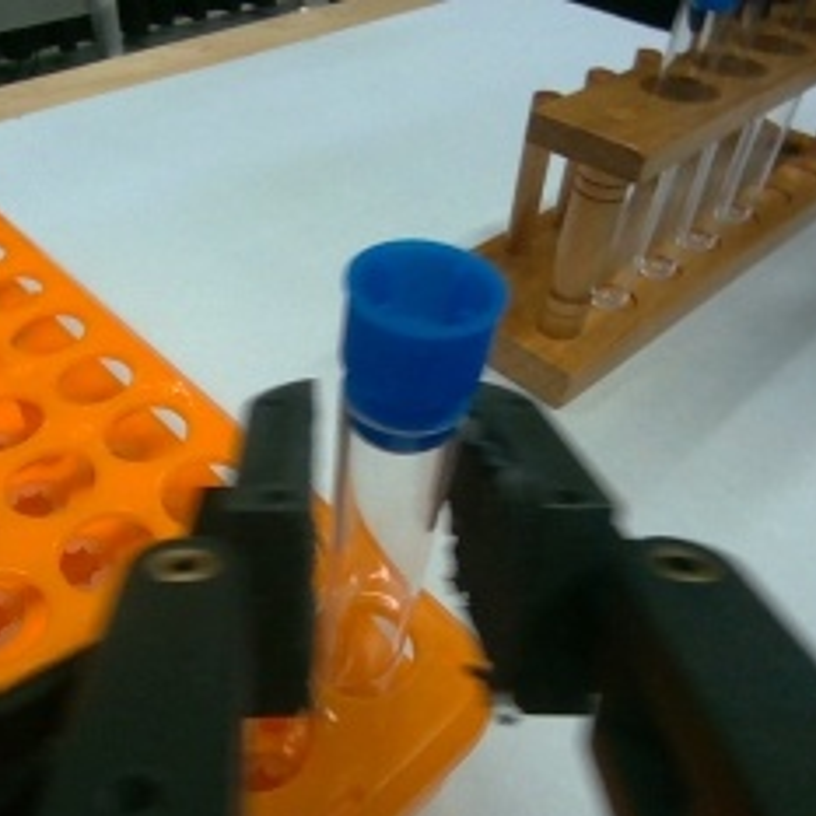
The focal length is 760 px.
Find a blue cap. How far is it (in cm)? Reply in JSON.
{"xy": [425, 292], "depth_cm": 7.8}
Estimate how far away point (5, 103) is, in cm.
45.6
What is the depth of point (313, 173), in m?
0.36
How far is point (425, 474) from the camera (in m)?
0.09
